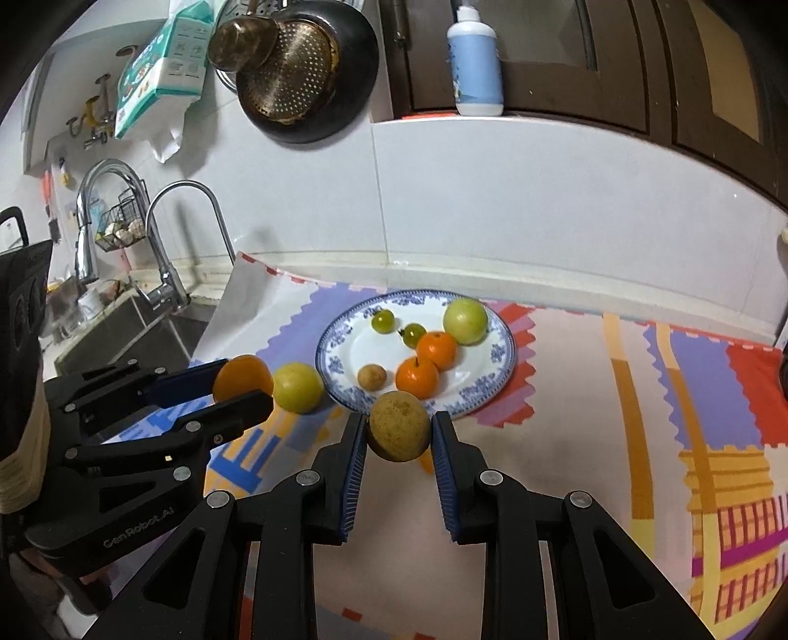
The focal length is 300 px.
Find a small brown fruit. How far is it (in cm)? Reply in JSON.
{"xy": [371, 377], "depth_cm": 28.2}
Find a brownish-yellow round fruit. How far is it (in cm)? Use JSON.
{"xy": [399, 426], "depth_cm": 10.6}
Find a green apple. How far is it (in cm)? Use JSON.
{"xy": [464, 321], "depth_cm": 31.2}
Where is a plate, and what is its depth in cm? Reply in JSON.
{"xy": [500, 362], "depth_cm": 29.3}
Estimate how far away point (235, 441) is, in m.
0.256
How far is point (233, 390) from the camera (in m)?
0.142
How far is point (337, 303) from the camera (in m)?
0.436
